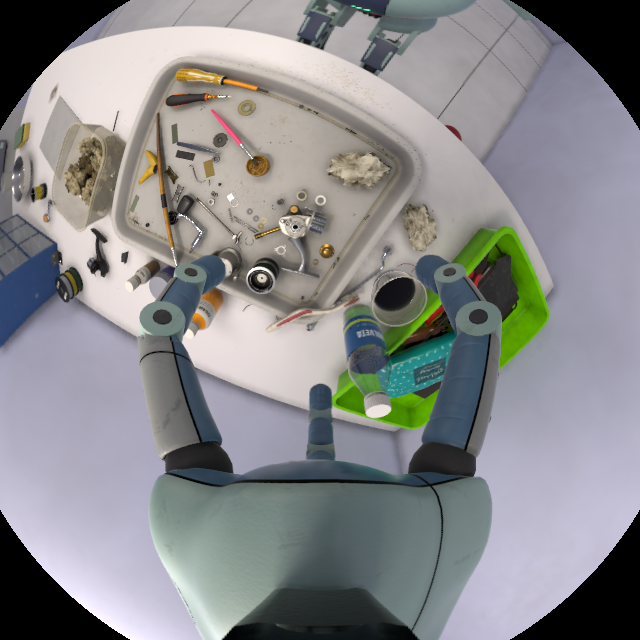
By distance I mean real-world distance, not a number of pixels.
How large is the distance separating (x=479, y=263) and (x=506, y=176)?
0.813 metres

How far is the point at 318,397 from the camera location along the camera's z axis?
163 mm

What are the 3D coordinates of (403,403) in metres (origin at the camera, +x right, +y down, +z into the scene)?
(0.247, 0.247, 0.602)

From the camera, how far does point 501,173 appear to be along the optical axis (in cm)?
62.2

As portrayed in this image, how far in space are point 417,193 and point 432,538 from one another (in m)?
0.379

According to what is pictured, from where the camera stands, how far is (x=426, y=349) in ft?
1.300

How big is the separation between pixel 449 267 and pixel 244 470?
52.4cm

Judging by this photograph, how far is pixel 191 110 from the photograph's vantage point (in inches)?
7.66

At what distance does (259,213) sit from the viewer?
308 mm

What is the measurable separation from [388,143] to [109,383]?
0.709m

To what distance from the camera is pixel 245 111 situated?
20.8 cm

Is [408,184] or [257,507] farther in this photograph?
[408,184]

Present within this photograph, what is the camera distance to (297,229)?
11.67 inches

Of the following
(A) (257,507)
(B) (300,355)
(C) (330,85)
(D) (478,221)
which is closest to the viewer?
(A) (257,507)

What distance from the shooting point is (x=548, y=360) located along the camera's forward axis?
33.7 cm

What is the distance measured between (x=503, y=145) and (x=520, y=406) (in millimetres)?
1211

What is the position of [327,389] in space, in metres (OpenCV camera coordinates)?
(0.006, 0.054, 0.170)

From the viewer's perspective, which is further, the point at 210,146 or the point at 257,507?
the point at 210,146

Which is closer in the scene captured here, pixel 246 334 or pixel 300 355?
pixel 246 334

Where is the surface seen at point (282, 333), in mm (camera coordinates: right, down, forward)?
(-76, 27, 449)

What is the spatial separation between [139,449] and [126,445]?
0.031 meters

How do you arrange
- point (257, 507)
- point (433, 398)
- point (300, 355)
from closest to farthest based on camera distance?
1. point (257, 507)
2. point (300, 355)
3. point (433, 398)

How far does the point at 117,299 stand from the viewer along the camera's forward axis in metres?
0.393
